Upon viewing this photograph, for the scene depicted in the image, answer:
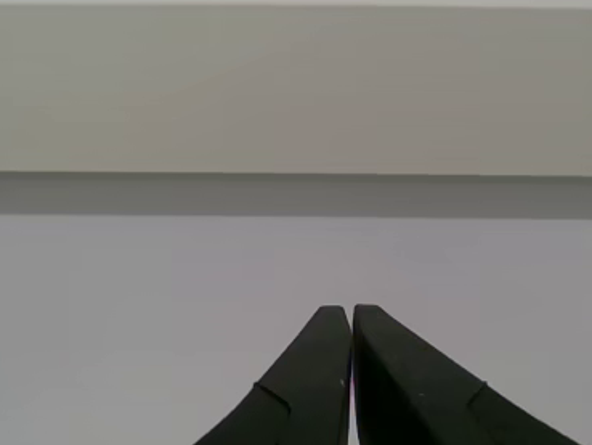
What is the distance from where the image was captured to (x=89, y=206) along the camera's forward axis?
48.6cm

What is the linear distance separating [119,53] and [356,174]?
0.640 feet

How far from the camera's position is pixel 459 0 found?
43.5cm

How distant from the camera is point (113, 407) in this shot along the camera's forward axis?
0.541 meters

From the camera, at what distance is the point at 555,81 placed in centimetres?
45.8

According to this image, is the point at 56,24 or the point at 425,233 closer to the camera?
the point at 56,24

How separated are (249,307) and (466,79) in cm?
24.3

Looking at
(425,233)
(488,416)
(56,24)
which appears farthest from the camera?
(425,233)

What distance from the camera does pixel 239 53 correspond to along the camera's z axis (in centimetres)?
43.6

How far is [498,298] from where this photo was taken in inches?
20.63

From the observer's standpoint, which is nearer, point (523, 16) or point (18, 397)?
point (523, 16)

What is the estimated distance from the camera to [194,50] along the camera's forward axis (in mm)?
433

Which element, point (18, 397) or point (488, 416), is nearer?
point (488, 416)

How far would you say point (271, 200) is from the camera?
0.493 m

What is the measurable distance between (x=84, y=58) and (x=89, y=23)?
0.024m

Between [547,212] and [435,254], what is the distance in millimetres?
96

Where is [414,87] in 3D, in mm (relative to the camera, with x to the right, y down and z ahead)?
(85, -96, 452)

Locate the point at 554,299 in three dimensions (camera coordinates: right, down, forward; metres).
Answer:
(0.216, 0.064, 0.528)

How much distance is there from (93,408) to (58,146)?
0.763 feet

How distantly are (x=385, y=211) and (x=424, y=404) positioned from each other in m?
0.438

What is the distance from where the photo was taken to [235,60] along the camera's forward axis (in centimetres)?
43.8

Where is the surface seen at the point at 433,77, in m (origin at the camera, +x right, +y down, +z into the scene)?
(0.098, -0.102, 0.451)

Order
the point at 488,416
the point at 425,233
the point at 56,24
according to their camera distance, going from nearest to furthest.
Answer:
the point at 488,416 → the point at 56,24 → the point at 425,233
